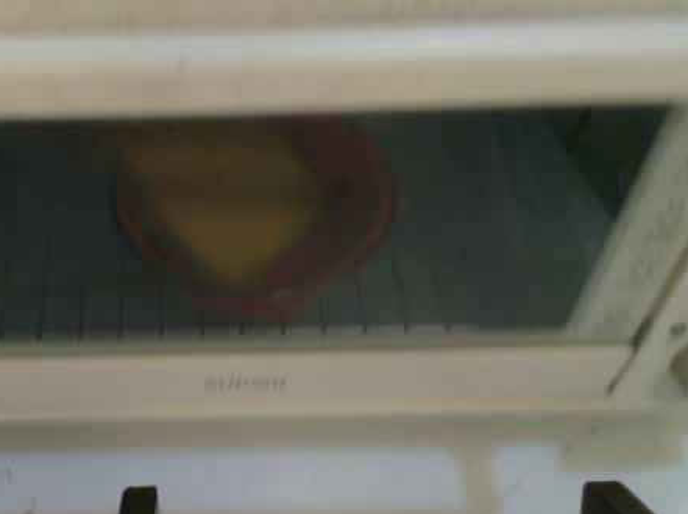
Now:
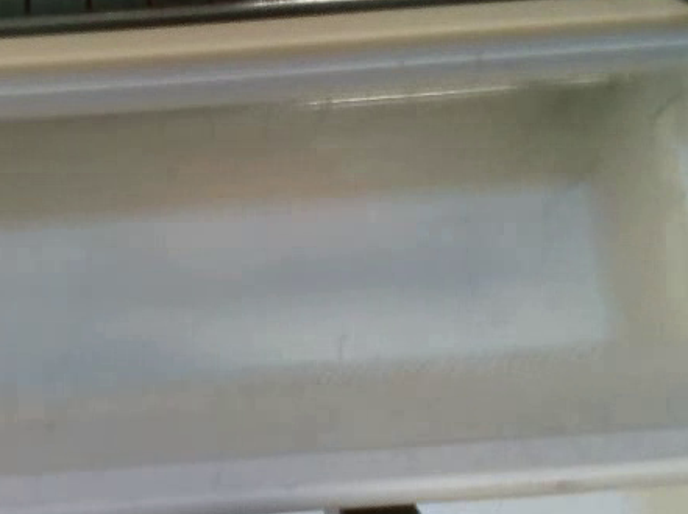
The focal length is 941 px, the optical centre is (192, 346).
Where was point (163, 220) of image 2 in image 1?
[204, 502]
